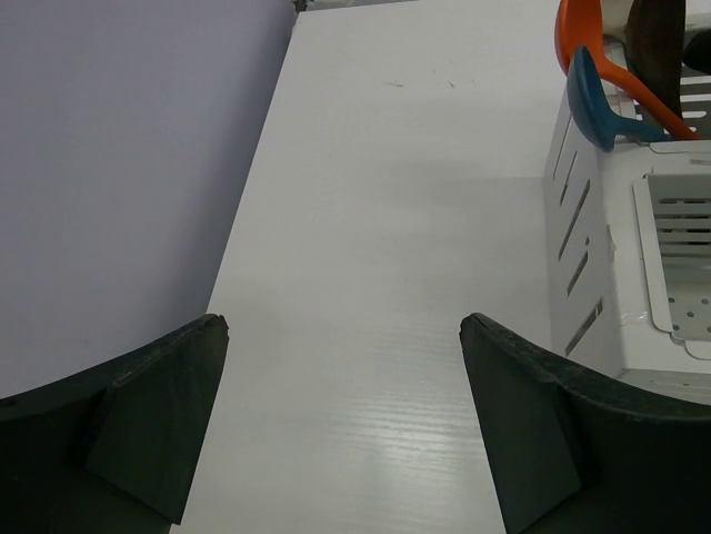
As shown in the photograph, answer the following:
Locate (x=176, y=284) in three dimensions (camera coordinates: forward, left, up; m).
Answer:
(0.350, 0.147, -0.009)

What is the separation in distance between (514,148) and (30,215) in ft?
1.110

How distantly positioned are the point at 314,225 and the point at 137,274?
0.138 meters

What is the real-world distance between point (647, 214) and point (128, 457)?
0.195m

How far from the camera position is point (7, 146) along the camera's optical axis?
0.721 feet

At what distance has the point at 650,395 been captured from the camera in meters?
0.078

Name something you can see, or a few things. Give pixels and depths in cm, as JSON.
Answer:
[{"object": "caddy", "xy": [589, 256], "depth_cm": 20.1}]

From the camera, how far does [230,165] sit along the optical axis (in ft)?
1.375

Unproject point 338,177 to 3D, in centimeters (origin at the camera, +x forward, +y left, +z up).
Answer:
(37.8, 1.8, 8.3)

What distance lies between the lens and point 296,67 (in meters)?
0.455

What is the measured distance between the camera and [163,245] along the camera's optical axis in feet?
1.098

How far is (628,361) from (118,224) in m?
0.299

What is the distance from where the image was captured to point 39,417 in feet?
0.218

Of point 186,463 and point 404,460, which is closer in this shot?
point 186,463

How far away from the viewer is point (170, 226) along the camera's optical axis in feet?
1.119

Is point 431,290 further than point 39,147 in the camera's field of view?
Yes

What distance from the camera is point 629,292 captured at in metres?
0.163

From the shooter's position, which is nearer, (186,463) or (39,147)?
(186,463)
